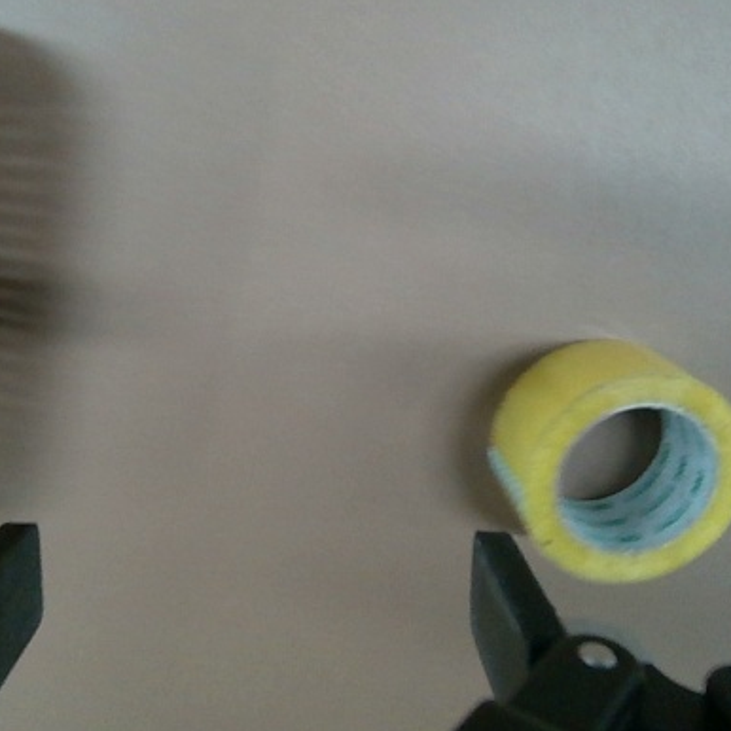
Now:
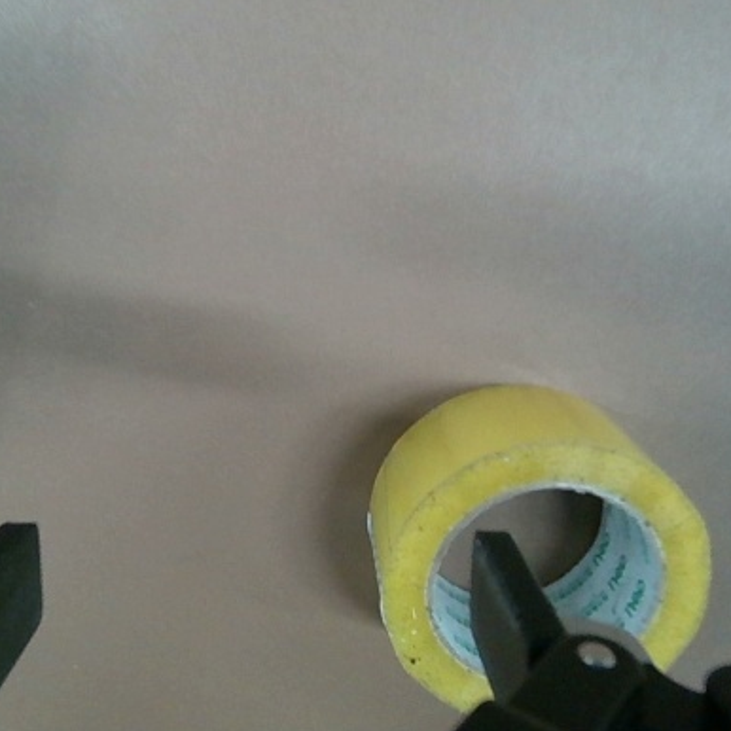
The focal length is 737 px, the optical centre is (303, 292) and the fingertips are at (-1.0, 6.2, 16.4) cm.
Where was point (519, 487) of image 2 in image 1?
[614, 409]
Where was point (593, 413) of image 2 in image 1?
[653, 354]
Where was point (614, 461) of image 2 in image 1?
[676, 384]
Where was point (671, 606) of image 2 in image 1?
[724, 485]
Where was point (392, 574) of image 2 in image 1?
[528, 482]
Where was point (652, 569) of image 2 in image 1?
[709, 459]
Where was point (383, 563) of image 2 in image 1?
[520, 476]
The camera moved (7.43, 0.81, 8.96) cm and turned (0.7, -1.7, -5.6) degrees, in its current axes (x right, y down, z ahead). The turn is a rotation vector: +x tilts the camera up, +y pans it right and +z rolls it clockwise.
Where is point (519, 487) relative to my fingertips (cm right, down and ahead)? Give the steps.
Same point in image 1: (614, 409)
Lens distortion: small
Corrected for the turn = (614, 409) rotated by (-0.7, 1.7, 5.6) degrees = (627, 451)
Disparity in x = 627 - 519 = 108 px
Pixels from centre = 627 - 303 = 324 px
Depth = (focal length * move right - pixels from centre * move ahead) / disparity = (737 * 7.43 - 324 * 8.96) / 108 = (5475.91 - 2903.04) / 108 = 2572.87 / 108 = 23.8 cm
Right of the camera = (x - centre x) * depth / focal length = (519 - 303) * 23.8 / 737 = 7.0 cm
Down from the camera = (y - centre y) * depth / focal length = (487 - 292) * 23.8 / 737 = 6.3 cm
Offset = (right, down, depth) - fingertips = (7.0, 6.3, 23.8) - (-1.0, 6.2, 16.4) = (8.0, 0.1, 7.4) cm
Is that point where the fingertips would close? no
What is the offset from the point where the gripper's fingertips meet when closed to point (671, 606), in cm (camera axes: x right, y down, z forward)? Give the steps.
Same point in image 1: (724, 485)
Lens distortion: small
Corrected for the turn = (724, 485) rotated by (-0.7, 1.7, 5.6) degrees = (733, 540)
Disparity in y = 540 - 606 = -66 px
Pixels from centre = 540 - 292 = 248 px
Depth = (focal length * move down - pixels from centre * move ahead) / disparity = (737 * 0.81 - 248 * 8.96) / (-66) = (596.97 - 2222.08) / (-66) = -1625.11 / (-66) = 24.6 cm
Right of the camera ~ 12.5 cm
Down from the camera ~ 10.6 cm
Offset = (right, down, depth) - fingertips = (12.5, 10.6, 24.6) - (-1.0, 6.2, 16.4) = (13.5, 4.4, 8.2) cm
Is that point where the fingertips would close? no
